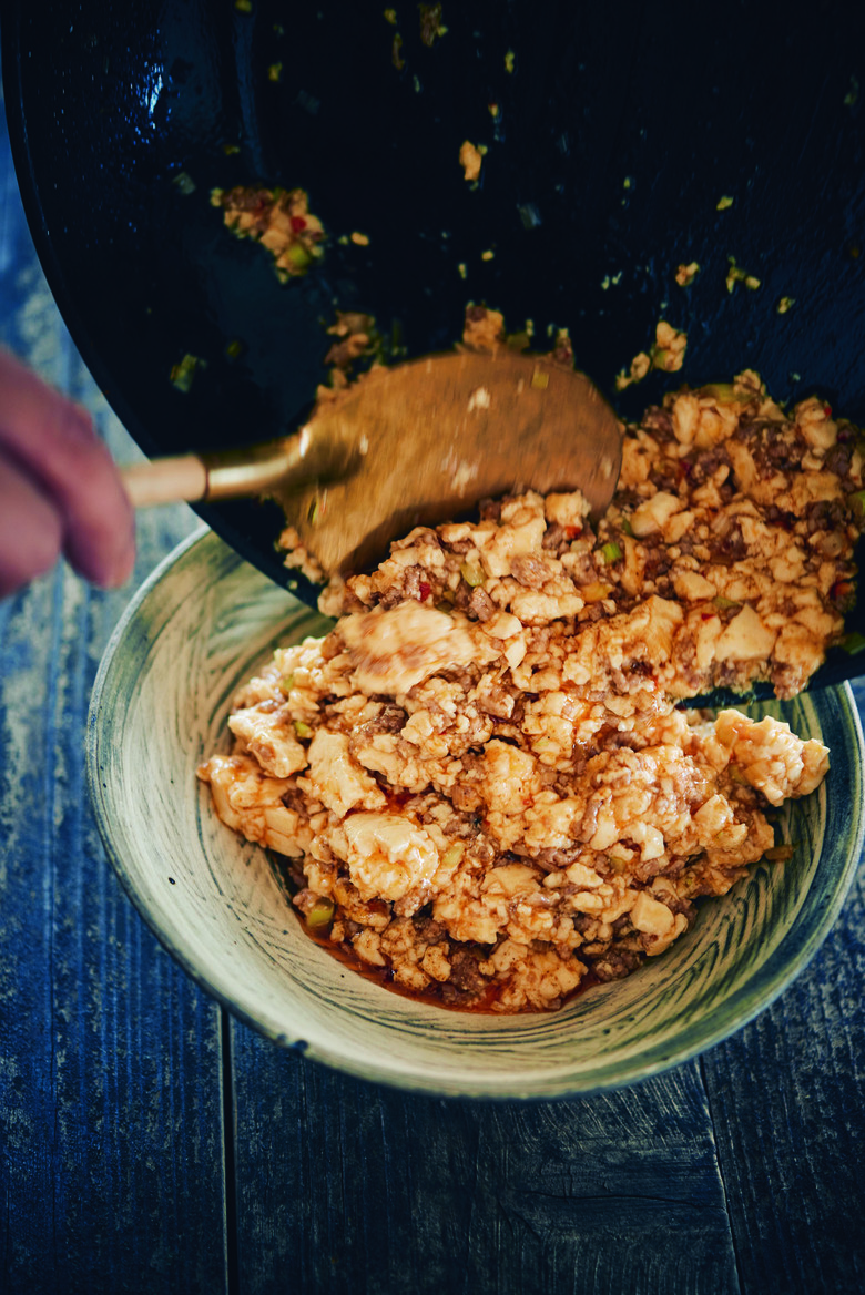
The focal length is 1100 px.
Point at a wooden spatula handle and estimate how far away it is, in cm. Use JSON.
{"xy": [166, 480], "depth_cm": 31.2}
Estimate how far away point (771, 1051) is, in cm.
42.0
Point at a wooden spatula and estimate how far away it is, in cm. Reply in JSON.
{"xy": [411, 451], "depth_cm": 36.4}
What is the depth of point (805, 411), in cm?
34.5
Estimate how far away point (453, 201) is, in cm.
35.4
